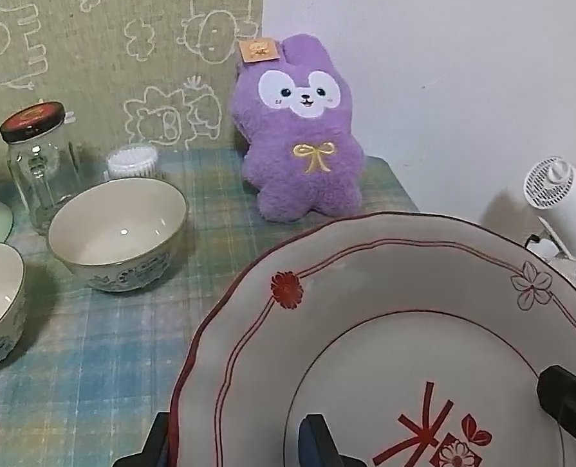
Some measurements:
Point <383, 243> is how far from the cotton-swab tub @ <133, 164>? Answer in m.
0.308
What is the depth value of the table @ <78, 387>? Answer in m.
0.261
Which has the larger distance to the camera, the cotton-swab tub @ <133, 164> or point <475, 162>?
point <475, 162>
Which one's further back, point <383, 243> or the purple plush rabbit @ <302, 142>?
purple plush rabbit @ <302, 142>
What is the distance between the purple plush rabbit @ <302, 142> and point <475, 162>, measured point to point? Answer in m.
0.382
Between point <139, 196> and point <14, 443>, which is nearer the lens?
point <14, 443>
